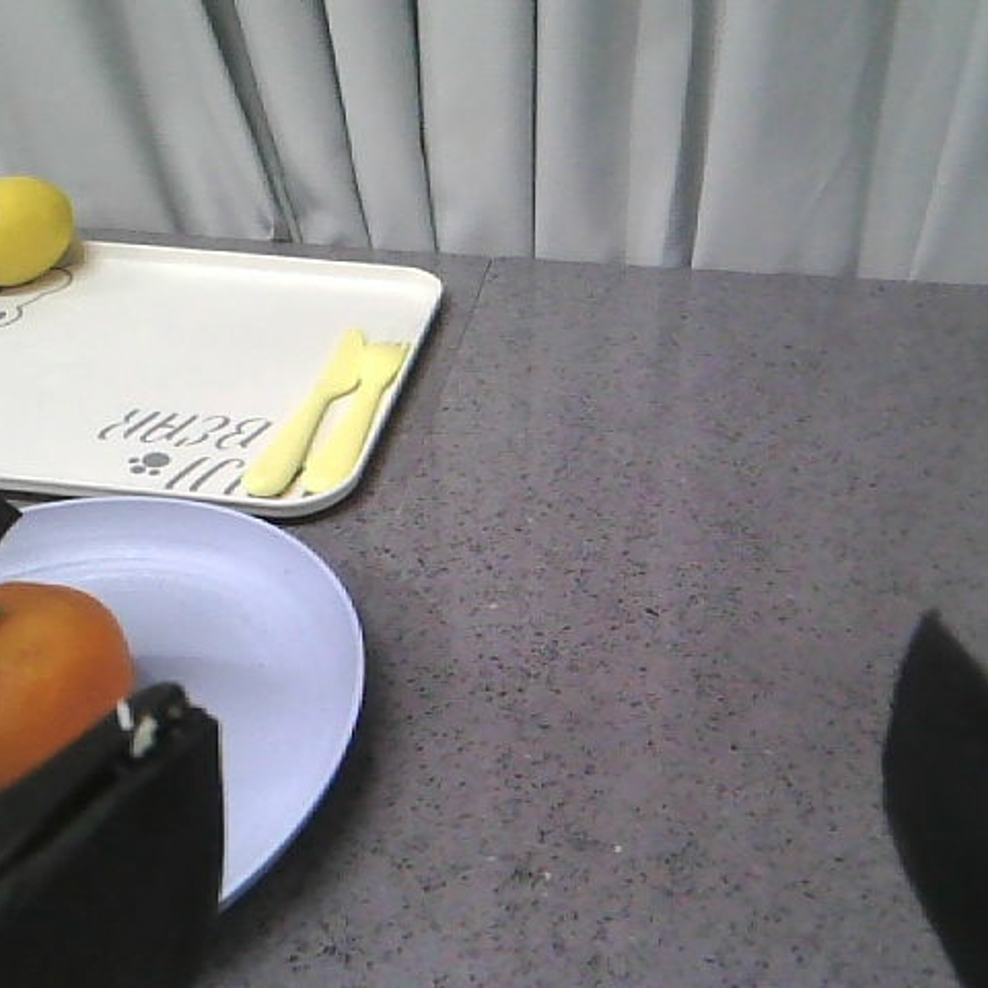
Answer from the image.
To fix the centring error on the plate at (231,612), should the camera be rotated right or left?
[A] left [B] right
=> A
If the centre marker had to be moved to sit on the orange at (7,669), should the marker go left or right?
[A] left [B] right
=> A
